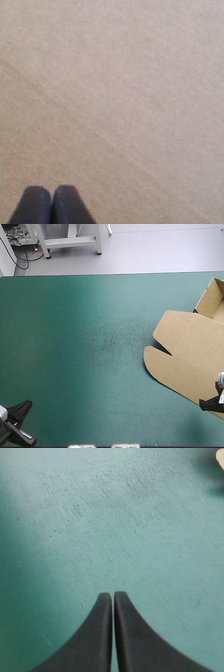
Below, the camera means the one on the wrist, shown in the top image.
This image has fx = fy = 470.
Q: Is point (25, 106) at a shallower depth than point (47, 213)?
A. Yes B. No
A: B. No
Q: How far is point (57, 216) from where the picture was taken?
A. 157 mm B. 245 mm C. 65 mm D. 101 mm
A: D. 101 mm
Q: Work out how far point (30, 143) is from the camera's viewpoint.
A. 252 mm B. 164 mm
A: A. 252 mm
